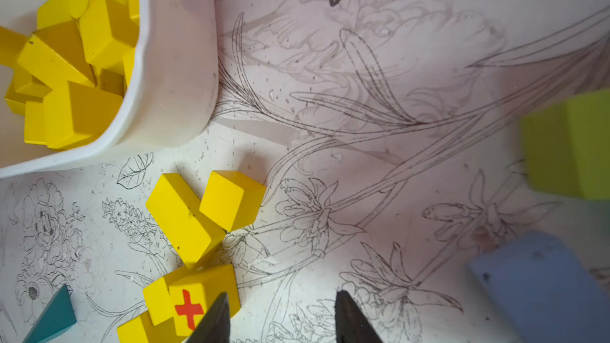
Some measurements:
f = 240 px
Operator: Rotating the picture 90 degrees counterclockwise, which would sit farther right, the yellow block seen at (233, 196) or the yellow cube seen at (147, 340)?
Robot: the yellow cube
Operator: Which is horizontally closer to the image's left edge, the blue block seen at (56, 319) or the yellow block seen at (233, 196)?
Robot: the blue block
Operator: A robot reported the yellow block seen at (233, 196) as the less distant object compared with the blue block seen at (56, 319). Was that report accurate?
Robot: yes
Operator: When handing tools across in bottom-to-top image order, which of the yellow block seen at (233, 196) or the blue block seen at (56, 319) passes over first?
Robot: the blue block
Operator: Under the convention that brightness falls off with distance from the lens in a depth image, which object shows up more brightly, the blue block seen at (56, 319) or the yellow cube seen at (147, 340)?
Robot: the yellow cube
